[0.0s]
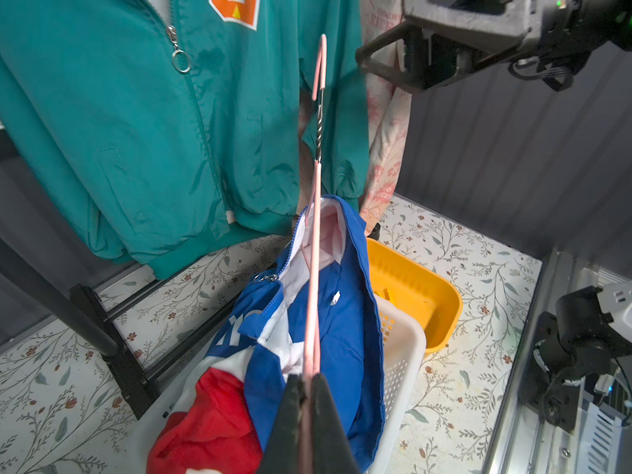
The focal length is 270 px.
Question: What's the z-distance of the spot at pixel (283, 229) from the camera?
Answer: 50cm.

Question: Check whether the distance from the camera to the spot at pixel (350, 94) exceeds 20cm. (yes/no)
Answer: Yes.

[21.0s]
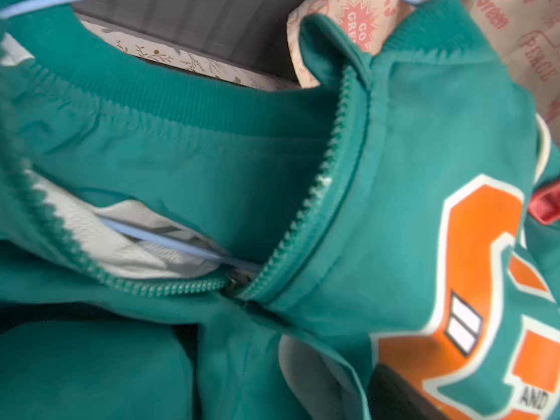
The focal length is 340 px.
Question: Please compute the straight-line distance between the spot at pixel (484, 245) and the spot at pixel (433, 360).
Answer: 4cm.

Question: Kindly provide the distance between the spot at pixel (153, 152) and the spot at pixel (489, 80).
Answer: 12cm.

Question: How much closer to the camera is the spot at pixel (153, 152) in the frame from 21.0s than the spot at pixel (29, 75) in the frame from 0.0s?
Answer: 13cm.

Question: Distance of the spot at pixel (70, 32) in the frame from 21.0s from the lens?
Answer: 11cm.

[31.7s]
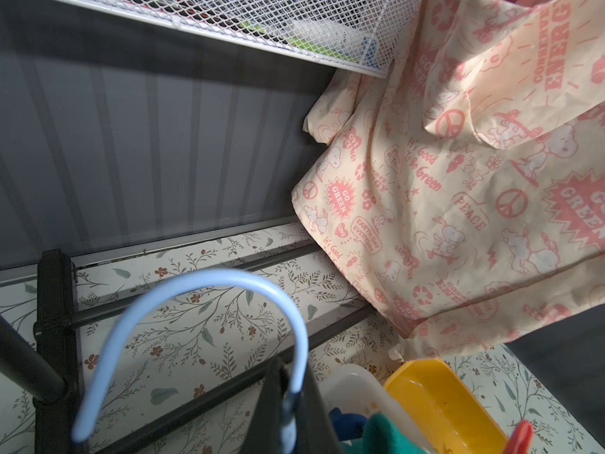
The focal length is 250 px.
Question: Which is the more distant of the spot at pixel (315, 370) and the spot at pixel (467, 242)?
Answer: The spot at pixel (315, 370).

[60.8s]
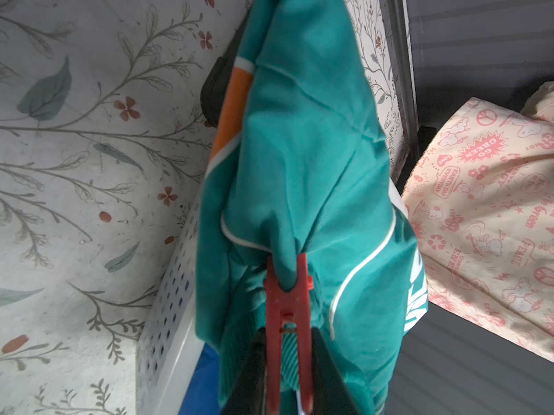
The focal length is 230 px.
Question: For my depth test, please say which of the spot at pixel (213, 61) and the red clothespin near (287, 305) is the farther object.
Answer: The spot at pixel (213, 61).

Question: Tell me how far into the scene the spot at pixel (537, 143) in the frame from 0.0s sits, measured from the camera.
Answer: 59cm.

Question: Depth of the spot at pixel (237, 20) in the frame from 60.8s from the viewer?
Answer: 19cm.

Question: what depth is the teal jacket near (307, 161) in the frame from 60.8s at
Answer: 9cm.

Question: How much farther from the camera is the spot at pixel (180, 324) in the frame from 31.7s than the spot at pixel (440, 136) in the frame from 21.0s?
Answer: 26cm.

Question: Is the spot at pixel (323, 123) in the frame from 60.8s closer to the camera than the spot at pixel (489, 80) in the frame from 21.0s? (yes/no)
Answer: Yes.

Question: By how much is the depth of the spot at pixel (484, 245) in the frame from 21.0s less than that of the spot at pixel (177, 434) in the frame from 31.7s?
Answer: 17cm.

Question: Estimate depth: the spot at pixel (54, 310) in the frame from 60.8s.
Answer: 16cm.

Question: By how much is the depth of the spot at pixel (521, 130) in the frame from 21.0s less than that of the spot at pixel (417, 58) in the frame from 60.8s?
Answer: 36cm.

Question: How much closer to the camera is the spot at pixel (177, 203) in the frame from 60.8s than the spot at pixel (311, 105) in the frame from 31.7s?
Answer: 28cm.

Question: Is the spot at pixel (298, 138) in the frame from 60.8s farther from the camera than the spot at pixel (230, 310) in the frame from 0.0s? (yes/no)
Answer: No.

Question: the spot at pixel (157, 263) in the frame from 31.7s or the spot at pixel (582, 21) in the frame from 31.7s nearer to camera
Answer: The spot at pixel (582, 21) in the frame from 31.7s.

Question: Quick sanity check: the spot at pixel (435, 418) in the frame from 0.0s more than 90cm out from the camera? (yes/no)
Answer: No.

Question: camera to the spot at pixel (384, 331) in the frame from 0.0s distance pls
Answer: 44cm.

